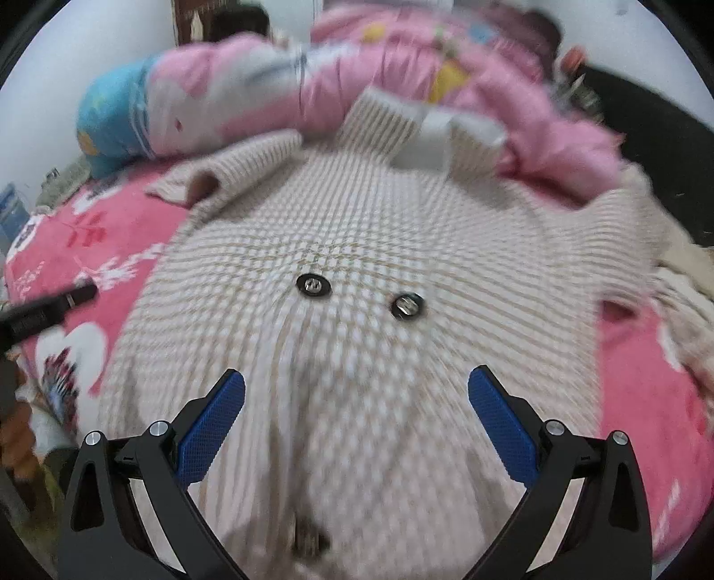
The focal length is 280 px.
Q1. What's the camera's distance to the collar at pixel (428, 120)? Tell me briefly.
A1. Depth: 31.9 cm.

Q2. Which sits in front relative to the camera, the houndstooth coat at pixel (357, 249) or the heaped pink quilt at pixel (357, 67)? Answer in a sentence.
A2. The closer one is the houndstooth coat.

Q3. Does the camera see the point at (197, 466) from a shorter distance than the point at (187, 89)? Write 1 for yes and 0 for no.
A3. 1

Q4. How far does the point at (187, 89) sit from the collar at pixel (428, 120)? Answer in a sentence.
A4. I get 42.4 cm.

